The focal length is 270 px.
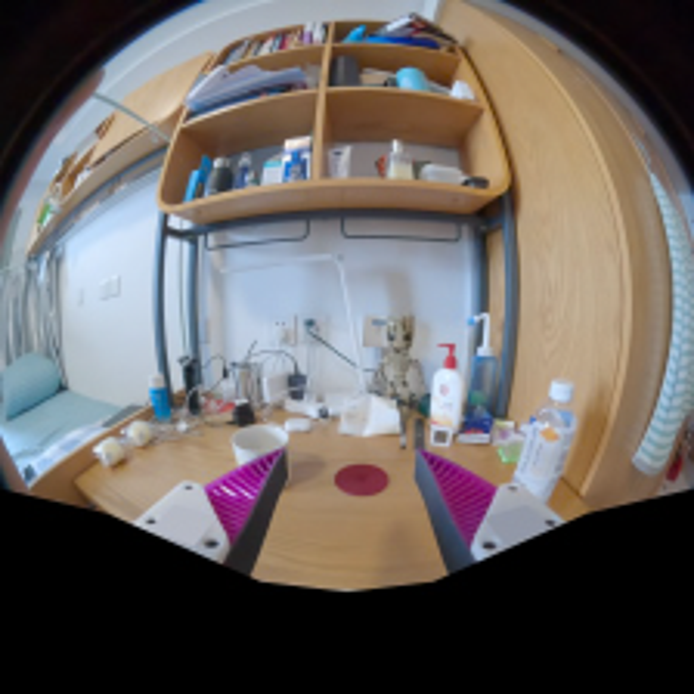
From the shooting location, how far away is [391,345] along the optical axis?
602 millimetres

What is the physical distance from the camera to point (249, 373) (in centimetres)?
64.3

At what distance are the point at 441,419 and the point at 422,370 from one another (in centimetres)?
23.8

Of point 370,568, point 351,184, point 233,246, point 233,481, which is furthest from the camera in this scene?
point 233,246

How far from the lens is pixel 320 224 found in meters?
0.705

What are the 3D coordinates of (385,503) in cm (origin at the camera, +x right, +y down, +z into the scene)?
(5.3, 22.8, 34.0)

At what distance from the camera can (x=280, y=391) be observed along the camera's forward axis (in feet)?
2.191

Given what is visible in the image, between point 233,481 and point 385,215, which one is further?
point 385,215

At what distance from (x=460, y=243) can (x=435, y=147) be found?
324mm

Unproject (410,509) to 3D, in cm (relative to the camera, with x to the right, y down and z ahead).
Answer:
(8.7, 23.0, 32.2)

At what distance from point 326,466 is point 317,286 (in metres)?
0.478

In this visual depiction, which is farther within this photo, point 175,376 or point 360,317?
point 175,376

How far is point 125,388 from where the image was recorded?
843 millimetres

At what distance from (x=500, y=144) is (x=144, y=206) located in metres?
1.198

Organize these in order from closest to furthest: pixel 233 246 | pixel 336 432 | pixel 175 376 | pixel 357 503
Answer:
pixel 357 503 < pixel 336 432 < pixel 233 246 < pixel 175 376

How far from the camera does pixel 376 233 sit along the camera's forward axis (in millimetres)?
702

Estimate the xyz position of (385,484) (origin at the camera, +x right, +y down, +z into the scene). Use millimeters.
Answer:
(58, 218, 381)

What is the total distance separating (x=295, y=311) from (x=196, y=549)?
2.362 feet

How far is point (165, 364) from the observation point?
0.578m

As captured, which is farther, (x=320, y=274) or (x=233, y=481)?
(x=320, y=274)

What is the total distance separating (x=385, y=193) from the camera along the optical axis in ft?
1.592

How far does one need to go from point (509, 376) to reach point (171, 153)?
99.2 cm

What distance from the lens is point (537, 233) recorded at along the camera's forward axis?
404 millimetres
